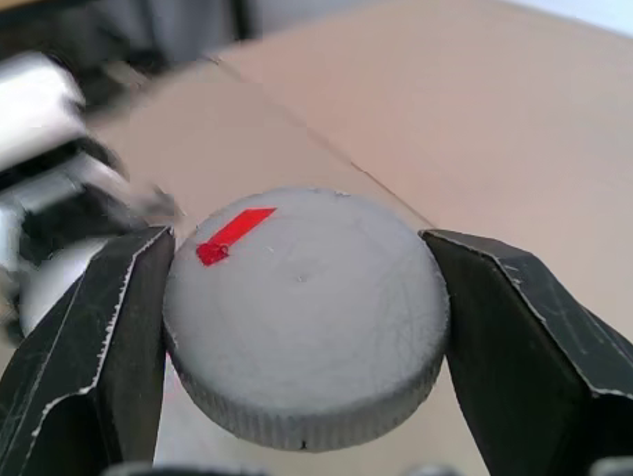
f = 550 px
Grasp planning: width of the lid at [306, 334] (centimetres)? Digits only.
4.4

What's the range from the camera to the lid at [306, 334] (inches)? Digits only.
3.2

